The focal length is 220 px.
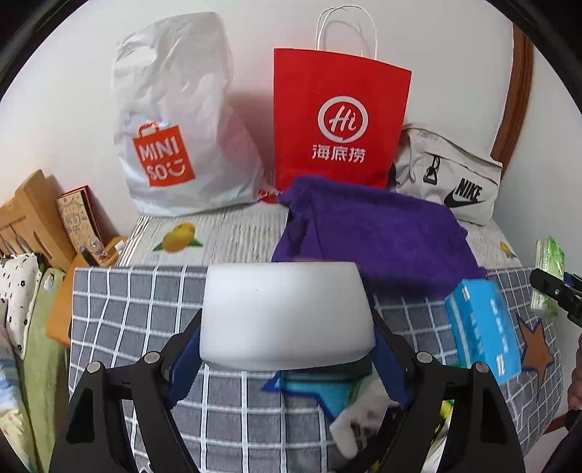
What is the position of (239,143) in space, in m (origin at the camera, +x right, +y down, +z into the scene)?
(-0.074, -0.167, 0.306)

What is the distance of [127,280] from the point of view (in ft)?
0.822

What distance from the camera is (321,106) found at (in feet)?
0.966

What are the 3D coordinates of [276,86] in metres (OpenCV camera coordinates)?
(-0.016, -0.255, 0.272)

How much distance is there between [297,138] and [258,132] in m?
0.125

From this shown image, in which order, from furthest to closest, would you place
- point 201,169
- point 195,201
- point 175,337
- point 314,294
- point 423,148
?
1. point 423,148
2. point 195,201
3. point 201,169
4. point 314,294
5. point 175,337

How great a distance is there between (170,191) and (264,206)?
16.5 cm

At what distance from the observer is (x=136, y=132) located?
0.716ft

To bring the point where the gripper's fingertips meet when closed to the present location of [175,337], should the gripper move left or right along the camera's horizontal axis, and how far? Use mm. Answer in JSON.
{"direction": "left", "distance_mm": 47}

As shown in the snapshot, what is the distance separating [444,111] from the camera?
381mm

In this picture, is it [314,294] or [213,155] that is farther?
[213,155]

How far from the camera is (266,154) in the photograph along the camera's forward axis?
41.6 cm

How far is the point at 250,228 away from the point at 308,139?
17.9 cm

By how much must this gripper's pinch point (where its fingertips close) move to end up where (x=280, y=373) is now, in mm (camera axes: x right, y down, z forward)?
(-6, 89, 77)

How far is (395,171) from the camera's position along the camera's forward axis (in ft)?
1.368

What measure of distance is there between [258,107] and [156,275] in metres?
0.365

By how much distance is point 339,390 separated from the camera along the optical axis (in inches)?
7.92

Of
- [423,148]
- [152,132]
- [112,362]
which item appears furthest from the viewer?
[423,148]

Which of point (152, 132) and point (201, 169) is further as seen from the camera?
point (201, 169)

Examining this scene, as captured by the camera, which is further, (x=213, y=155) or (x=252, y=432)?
(x=213, y=155)

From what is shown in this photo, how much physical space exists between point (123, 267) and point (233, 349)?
0.905 ft

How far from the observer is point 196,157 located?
264 mm

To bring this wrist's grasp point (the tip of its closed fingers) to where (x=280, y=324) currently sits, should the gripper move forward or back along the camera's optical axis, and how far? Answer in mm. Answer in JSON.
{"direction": "back", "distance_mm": 39}

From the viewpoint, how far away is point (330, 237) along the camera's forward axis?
340mm

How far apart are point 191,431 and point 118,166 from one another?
0.587 metres

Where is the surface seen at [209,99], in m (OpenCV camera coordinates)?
(-0.097, -0.190, 0.218)

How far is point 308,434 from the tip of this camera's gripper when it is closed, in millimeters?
151
